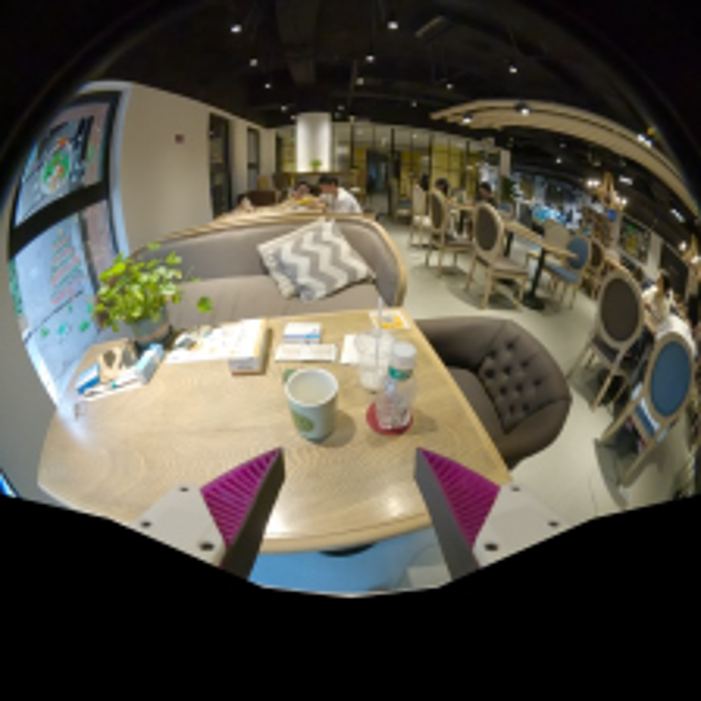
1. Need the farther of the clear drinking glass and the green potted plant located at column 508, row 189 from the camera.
the green potted plant
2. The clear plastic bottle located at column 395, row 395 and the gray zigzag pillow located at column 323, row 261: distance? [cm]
approx. 106 cm
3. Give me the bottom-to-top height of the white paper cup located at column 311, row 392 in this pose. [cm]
approx. 10 cm
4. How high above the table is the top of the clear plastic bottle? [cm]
approx. 16 cm
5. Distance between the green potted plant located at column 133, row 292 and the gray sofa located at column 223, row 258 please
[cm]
approx. 103 cm
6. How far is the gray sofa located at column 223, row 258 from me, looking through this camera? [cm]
approx. 145 cm
